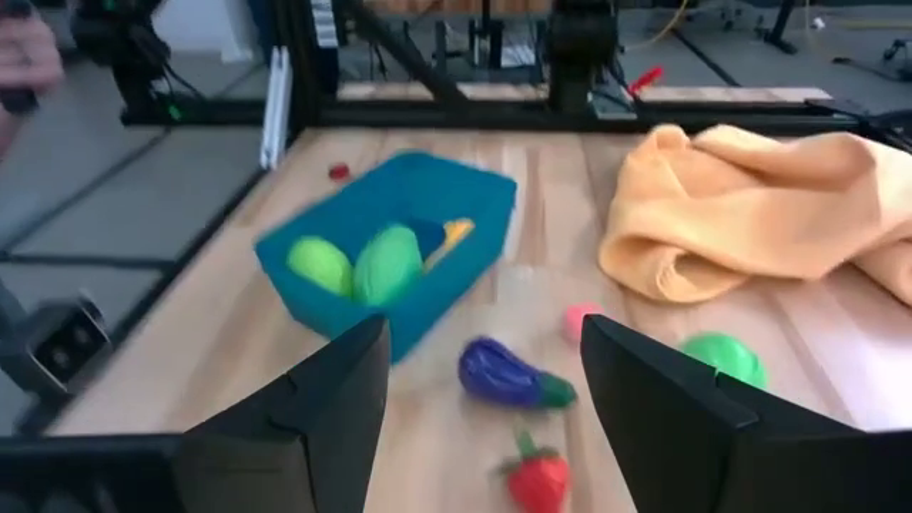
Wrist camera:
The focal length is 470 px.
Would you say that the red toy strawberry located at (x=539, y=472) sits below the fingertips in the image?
yes
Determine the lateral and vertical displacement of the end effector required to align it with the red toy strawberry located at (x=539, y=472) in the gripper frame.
3.2 centimetres right, 12.9 centimetres down
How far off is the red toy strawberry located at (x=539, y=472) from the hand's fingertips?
15.7 centimetres
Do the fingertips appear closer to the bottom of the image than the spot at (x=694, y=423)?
no
